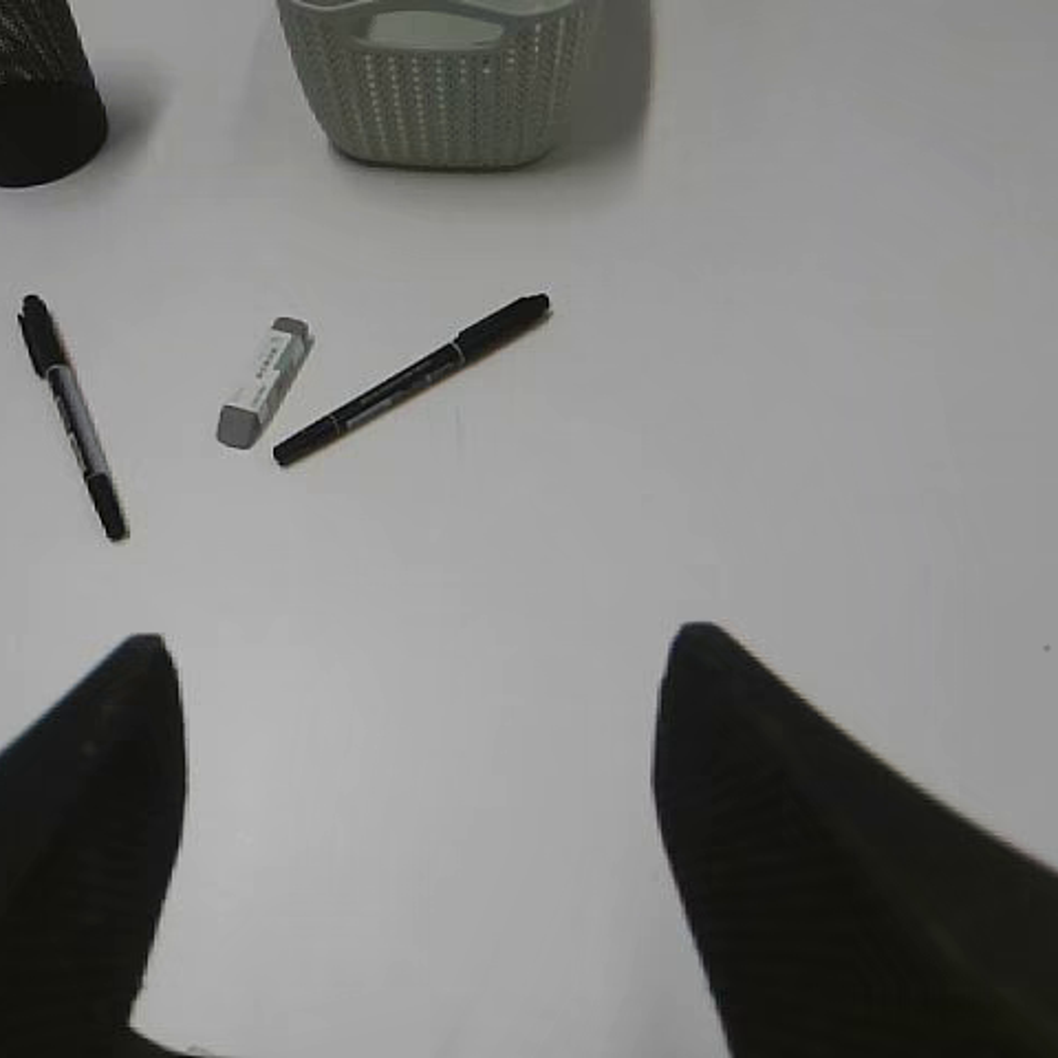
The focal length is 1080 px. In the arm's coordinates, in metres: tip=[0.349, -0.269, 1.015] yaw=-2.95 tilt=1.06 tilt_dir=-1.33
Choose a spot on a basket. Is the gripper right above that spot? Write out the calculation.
Basket: at (444, 78)
Going straight down, the gripper lands at: (485, 1056)
Offset right in the picture ≈ 0.002 m
Offset up in the picture ≈ 0.370 m
Picture right, in the arm's axes = (cos(yaw), sin(yaw)) = (cos(-2.95), sin(-2.95)) = (-0.982, -0.190)
Picture up, in the arm's axes = (-sin(yaw), cos(yaw)) = (0.190, -0.982)
Move = offset right × picture right + offset up × picture up = 0.002 × (-0.982, -0.190) + 0.370 × (0.190, -0.982) = (0.068, -0.364) m
Goal = tip + move = (0.349, -0.269) + (0.068, -0.364) = (0.417, -0.633) m
Length of the move = √(0.068² + (-0.364)²) = 0.370 m
Lined up (within 0.02 m)? 0.370 ≥ 0.02, so no
